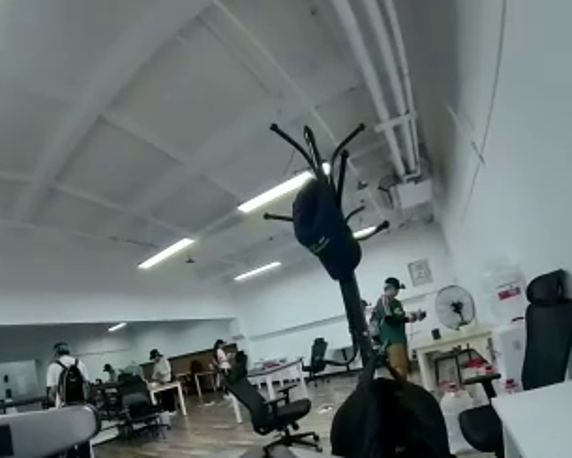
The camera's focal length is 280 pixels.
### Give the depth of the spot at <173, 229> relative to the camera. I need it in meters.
About 4.988m from the camera.

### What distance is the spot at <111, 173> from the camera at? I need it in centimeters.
356.2cm or so.

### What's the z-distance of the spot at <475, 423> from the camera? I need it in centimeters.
About 110.0cm from the camera.

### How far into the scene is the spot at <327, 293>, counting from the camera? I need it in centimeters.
Depth: 518.1cm.

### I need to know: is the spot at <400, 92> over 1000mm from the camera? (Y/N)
Y

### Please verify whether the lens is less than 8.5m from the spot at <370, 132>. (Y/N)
Y

